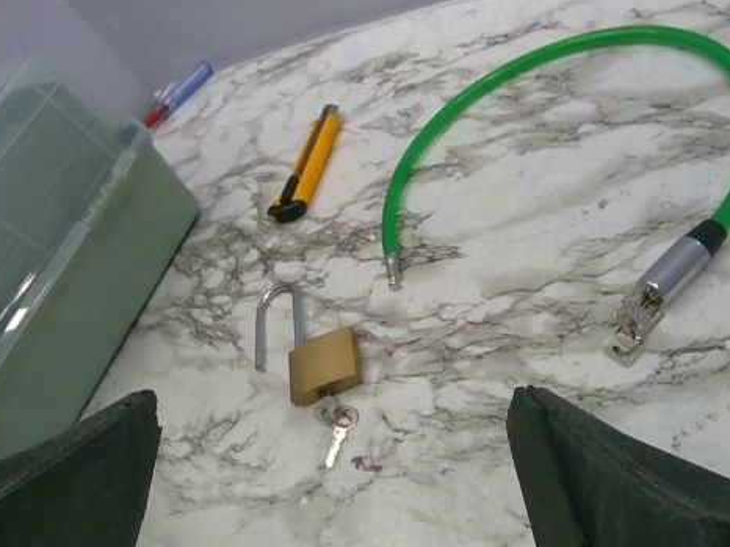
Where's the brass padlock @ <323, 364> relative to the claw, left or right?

Left

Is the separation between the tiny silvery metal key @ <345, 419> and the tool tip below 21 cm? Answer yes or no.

No

